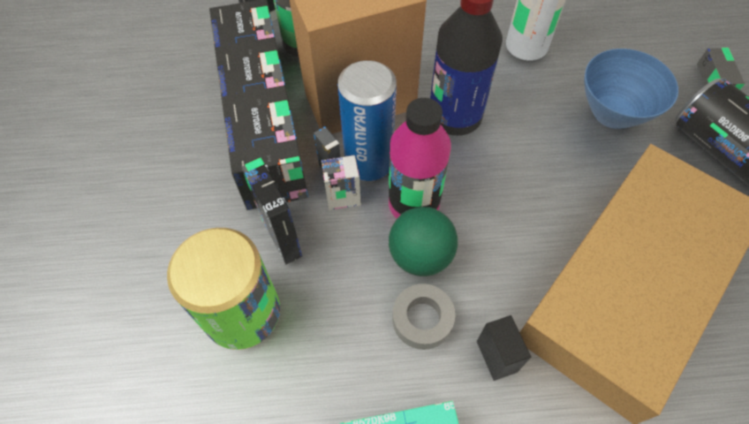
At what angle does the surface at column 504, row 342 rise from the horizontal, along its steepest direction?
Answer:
Approx. 0 deg
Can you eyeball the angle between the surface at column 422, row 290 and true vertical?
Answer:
Approx. 90 deg
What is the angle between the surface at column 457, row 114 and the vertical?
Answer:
Approx. 0 deg
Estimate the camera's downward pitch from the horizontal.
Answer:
Approx. 61 deg
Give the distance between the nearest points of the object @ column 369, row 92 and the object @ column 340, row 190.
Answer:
Approx. 0.5 cm
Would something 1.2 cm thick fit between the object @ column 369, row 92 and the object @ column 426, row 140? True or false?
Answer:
True
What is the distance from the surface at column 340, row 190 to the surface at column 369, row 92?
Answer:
Approx. 11.0 cm
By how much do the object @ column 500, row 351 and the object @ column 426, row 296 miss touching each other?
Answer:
Approx. 2.5 cm
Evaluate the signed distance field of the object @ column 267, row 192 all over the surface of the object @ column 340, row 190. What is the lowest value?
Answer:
Approx. 4.8 cm
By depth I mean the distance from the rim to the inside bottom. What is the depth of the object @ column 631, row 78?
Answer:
Approx. 5.0 cm
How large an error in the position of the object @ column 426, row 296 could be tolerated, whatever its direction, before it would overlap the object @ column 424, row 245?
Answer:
Approx. 0.7 cm
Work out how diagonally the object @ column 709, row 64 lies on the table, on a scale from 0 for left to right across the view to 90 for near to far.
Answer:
Approx. 89 deg
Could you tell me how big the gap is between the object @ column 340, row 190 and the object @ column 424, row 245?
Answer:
Approx. 5.2 cm
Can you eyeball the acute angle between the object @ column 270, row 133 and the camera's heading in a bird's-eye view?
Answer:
Approx. 13 deg
